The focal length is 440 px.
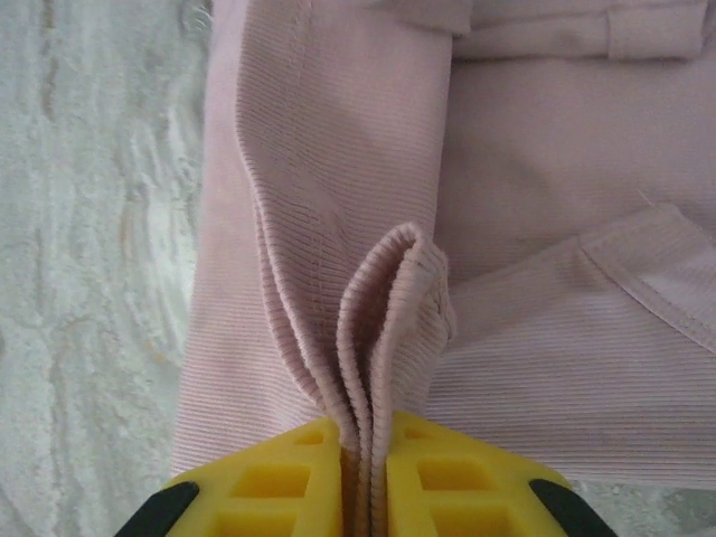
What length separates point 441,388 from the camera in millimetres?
148

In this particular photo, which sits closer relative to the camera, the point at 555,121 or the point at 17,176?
the point at 555,121

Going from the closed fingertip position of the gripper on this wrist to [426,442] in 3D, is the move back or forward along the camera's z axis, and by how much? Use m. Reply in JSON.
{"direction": "back", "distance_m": 0.017}

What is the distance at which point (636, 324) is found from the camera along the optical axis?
0.14 meters

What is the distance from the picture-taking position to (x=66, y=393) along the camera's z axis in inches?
8.32

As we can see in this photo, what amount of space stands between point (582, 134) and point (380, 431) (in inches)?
5.13

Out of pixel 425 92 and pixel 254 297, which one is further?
pixel 254 297

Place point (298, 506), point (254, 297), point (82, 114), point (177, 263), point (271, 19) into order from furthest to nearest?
point (82, 114), point (177, 263), point (254, 297), point (271, 19), point (298, 506)

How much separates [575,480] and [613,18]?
0.501 ft

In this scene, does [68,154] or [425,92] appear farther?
[68,154]

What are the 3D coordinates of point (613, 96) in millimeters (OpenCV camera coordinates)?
(87, -59, 149)

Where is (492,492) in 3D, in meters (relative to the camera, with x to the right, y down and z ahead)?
(0.019, 0.031, 0.061)

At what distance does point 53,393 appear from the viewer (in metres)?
0.21

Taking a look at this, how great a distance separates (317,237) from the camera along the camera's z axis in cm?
9.3

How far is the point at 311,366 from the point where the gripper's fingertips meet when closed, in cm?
2.6

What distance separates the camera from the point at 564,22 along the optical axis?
152 millimetres

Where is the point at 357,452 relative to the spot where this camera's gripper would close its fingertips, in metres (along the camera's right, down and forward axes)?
(-0.001, -0.005, -0.020)

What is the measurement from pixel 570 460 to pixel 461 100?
130mm

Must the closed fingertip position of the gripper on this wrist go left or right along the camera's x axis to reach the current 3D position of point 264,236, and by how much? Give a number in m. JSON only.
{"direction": "left", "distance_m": 0.020}

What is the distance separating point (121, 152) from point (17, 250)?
0.08 meters

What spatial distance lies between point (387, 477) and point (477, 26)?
16.0 cm

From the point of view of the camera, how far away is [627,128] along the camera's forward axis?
0.15 meters

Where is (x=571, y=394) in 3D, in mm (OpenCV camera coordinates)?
(67, 40, 137)

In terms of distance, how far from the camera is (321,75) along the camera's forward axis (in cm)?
11.0

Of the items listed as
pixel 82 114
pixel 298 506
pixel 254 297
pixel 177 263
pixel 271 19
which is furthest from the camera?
pixel 82 114

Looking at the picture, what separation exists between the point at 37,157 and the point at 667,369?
0.30 m

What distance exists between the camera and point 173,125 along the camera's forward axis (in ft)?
0.68
